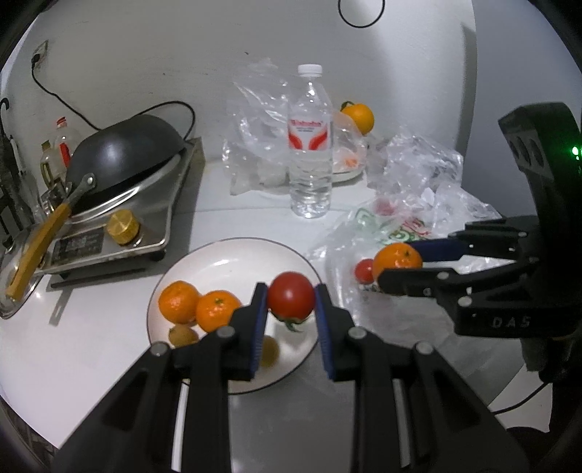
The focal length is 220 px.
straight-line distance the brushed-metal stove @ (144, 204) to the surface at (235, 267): 15.6 cm
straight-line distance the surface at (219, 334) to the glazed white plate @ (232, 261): 18.8 cm
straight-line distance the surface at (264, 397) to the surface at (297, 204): 26.6 cm
